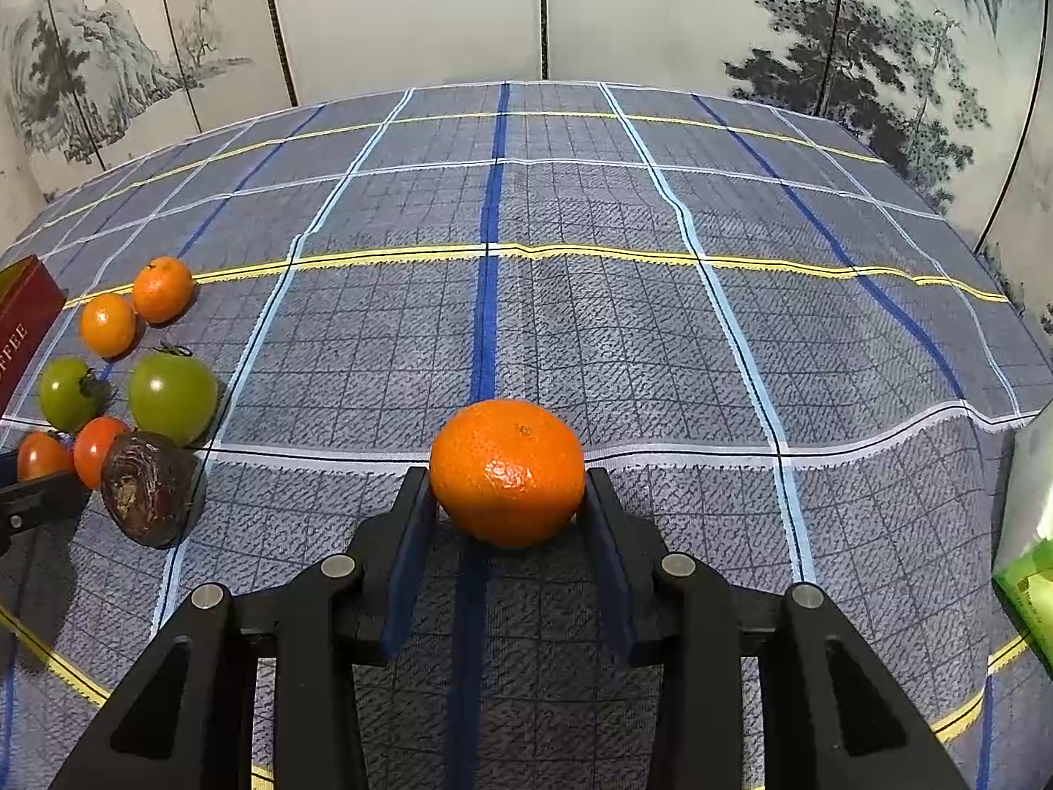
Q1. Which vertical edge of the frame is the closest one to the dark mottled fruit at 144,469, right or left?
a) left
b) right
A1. a) left

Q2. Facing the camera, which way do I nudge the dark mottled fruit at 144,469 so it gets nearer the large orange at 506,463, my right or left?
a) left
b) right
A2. a) left

